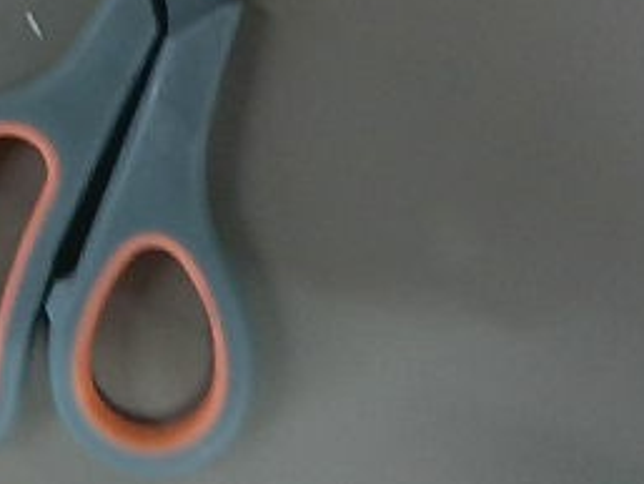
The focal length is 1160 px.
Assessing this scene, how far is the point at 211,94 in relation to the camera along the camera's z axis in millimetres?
218

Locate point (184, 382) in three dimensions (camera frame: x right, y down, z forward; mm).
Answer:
(-28, 28, 239)

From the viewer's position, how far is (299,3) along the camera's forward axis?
0.222m

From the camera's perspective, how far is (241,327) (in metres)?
0.230

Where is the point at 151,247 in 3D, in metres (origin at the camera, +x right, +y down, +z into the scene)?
(-0.034, 0.001, 0.229)

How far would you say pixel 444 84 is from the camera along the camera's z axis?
0.226m

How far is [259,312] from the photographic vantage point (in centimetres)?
23.6

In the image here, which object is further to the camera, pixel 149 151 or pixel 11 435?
pixel 11 435

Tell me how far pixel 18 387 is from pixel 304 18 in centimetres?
9.3

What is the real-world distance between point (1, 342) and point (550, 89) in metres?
0.119

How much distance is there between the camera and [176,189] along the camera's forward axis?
0.222m

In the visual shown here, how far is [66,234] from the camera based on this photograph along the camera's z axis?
0.226 m

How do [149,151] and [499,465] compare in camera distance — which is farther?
[499,465]

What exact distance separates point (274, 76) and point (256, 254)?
0.118ft

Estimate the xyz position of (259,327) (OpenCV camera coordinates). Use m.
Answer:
(-0.013, 0.017, 0.237)

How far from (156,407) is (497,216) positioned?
3.11 inches

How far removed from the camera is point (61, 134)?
21.9 centimetres

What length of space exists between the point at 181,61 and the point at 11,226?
50mm

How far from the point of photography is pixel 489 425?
24.1 centimetres
